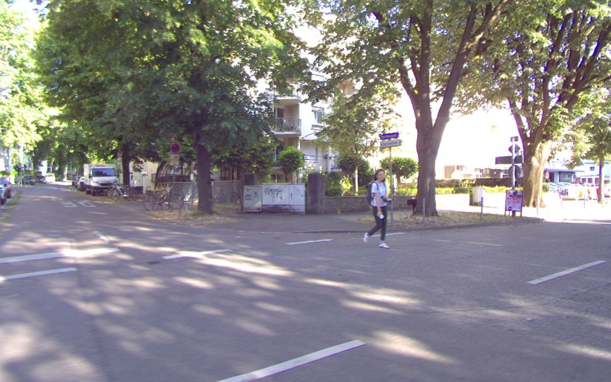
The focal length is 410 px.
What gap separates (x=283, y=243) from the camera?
365 inches

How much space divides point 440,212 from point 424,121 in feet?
11.3

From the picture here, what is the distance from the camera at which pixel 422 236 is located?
10.5 metres

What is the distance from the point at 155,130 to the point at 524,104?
67.4ft

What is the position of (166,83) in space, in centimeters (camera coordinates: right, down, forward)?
(-487, -362, 1399)

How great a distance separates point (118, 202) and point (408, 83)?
631 inches

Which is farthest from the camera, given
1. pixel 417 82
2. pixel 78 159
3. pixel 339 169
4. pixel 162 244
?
pixel 78 159

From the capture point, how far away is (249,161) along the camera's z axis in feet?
86.2

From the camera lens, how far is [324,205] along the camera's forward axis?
17.0 meters

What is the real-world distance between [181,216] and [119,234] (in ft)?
14.7

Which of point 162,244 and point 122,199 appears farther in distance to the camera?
point 122,199

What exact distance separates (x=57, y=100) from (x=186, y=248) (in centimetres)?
2301

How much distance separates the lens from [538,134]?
22.4 meters

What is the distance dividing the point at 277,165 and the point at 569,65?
65.0ft

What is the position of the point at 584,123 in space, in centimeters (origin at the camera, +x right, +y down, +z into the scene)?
(1790, -424, 2803)

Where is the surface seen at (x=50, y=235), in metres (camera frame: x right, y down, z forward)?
(-6.33, 1.08, 9.75)

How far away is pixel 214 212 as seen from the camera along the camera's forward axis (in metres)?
15.0

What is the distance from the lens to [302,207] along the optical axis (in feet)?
53.7

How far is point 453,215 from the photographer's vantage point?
15808mm

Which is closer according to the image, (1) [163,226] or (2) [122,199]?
(1) [163,226]

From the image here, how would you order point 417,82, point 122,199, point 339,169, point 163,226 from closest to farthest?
point 163,226 → point 417,82 → point 122,199 → point 339,169

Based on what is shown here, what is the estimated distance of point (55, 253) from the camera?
765cm

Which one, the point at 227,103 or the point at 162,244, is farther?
the point at 227,103
